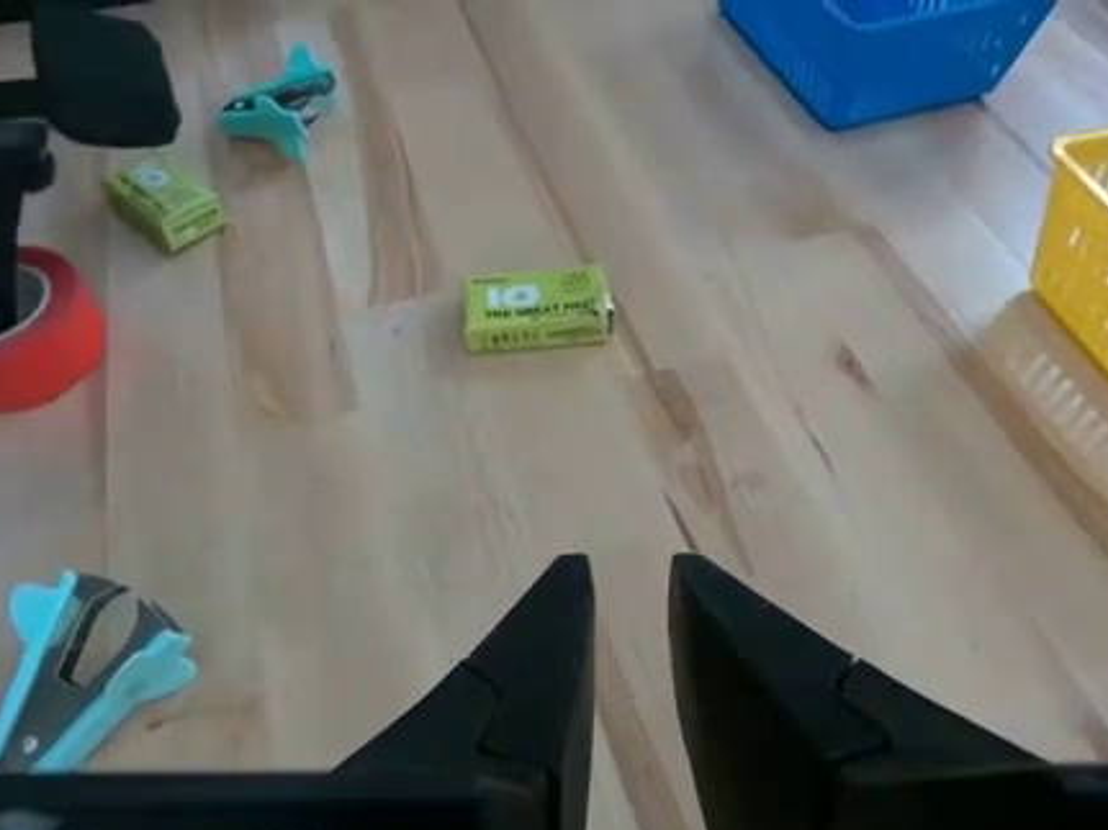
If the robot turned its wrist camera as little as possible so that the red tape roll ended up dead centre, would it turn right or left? left
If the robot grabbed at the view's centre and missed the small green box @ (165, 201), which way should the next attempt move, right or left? left
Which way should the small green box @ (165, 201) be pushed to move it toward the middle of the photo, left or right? right
